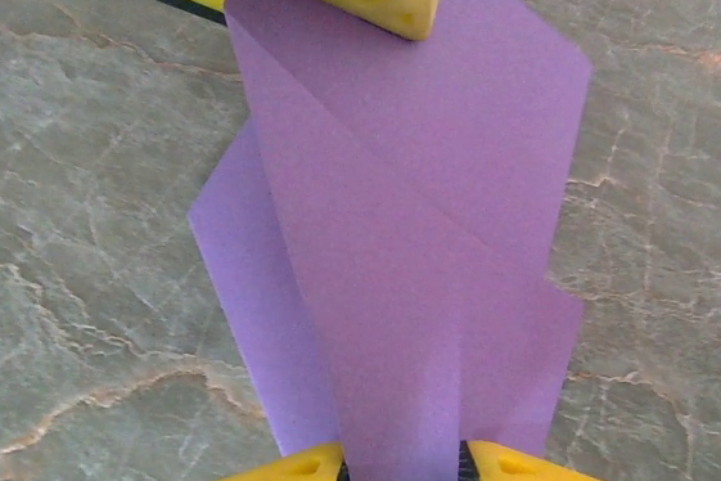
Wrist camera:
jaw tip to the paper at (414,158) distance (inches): 3
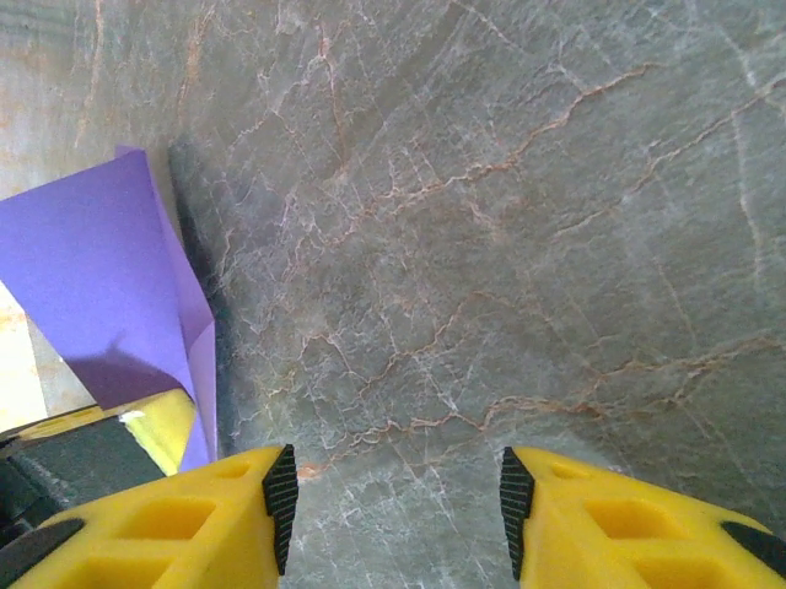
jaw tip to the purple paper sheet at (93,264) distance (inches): 7
